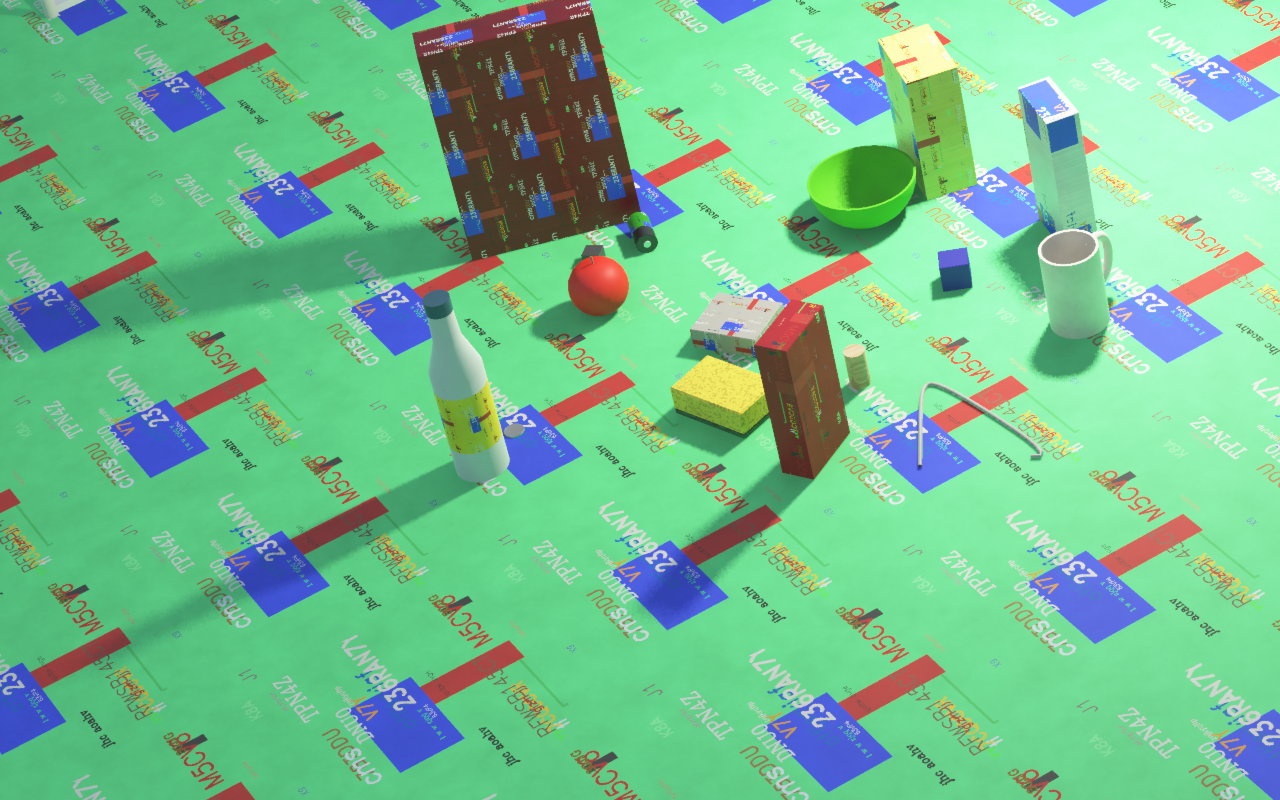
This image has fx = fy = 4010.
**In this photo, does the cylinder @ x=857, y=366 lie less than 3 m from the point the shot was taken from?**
no

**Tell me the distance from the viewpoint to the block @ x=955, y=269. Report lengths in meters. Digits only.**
4.47

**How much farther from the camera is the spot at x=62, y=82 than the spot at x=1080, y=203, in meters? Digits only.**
0.76

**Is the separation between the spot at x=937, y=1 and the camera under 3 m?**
no

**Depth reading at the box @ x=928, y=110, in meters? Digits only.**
4.56

